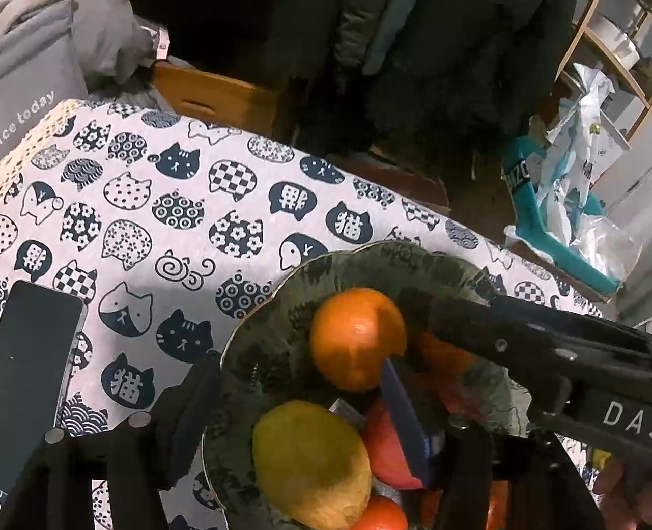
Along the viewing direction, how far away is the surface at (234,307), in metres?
0.212 m
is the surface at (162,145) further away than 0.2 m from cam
yes
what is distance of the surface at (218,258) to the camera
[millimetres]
220 mm
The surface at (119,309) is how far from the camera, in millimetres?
183 mm
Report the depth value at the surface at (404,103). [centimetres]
39.2 cm
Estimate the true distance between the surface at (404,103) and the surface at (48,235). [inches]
17.6 in
